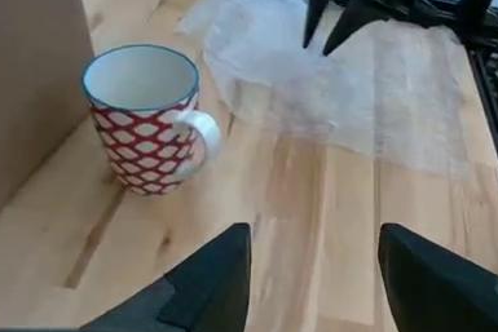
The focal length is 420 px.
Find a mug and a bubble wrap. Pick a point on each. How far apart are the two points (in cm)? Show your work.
Mug: at (140, 79), depth ≈ 33.7 cm
Bubble wrap: at (368, 100), depth ≈ 48.9 cm
Difference in the image plane ≈ 21.5 cm
Depth difference = 48.9 − 33.7 = 15.2 cm
Distance = √(difference in the image plane² + depth difference²) = √(21.5² + 15.2²) = 26.3 cm
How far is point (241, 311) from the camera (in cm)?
9.0
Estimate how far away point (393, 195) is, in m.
0.395
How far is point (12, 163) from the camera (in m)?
0.326
